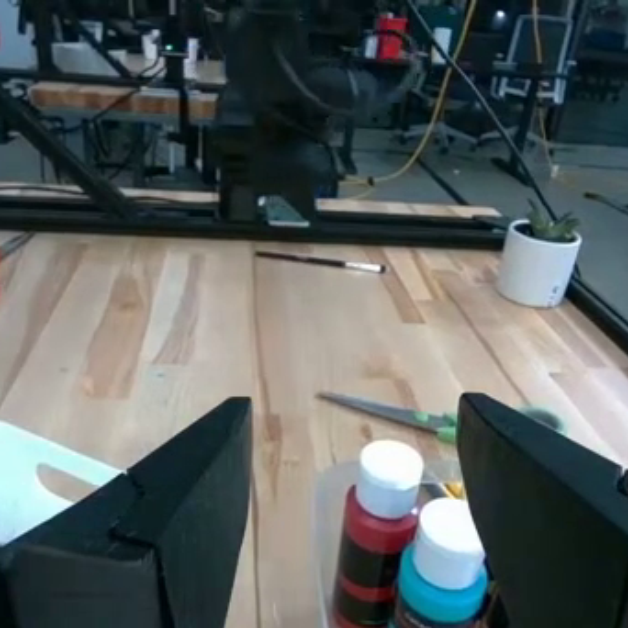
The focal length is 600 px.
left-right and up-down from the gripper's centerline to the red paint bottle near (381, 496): right 2 centimetres; down 9 centimetres
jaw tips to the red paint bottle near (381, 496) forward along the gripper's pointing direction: 11 centimetres
